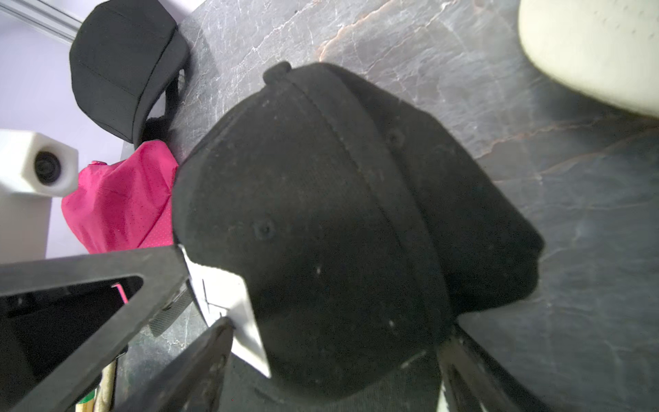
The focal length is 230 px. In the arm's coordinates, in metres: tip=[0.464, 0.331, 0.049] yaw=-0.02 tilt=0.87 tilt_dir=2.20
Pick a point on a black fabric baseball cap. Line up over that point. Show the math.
Black fabric baseball cap: at (129, 53)
Spot straight below the gripper: (370, 313)
Gap right in the picture ≈ -0.301 m
Gap up in the picture ≈ 0.255 m
Picture right, in the arm's axes = (cos(yaw), sin(yaw)) = (cos(-0.02), sin(-0.02)) = (1.000, -0.020)
Picture up, in the arm's axes = (-sin(yaw), cos(yaw)) = (0.020, 1.000)
Move = gap right · picture right + gap up · picture up = -0.301 · (1.000, -0.020) + 0.255 · (0.020, 1.000) = (-0.296, 0.261) m
Goal = tip + move = (0.464, 0.331) + (-0.296, 0.261) = (0.168, 0.592) m
Distance to move = √((-0.296)² + 0.261²) = 0.395 m
Lined up before moving (within 0.02 m)? 0.395 ≥ 0.02, so no
